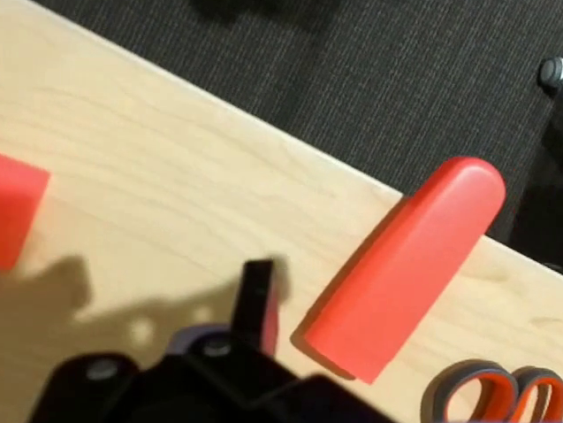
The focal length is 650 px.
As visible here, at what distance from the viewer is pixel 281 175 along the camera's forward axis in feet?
0.973

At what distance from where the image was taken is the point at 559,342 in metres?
0.334

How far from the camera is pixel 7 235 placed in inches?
10.24

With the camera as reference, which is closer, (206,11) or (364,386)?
(364,386)

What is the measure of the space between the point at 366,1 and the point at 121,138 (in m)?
0.894

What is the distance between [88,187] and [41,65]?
2.06 inches

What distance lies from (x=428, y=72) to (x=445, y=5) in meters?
0.116

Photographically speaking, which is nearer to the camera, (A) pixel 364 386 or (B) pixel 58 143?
(B) pixel 58 143

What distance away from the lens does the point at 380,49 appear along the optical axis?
1101mm

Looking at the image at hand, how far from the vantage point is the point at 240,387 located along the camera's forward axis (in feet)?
0.340

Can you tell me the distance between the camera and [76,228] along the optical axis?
0.284 m

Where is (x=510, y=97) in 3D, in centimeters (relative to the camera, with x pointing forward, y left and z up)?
(114.6, -41.4, 20.6)

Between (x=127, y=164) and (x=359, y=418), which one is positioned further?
(x=127, y=164)

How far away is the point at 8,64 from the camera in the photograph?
0.270m

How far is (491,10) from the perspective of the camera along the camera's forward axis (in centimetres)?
111.9

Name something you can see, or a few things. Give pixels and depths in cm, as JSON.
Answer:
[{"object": "overhanging block", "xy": [405, 277], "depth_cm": 29.6}]

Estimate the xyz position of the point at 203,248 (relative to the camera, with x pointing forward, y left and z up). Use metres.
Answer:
(0.295, 0.034, -0.017)

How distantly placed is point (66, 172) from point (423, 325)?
18.1 cm
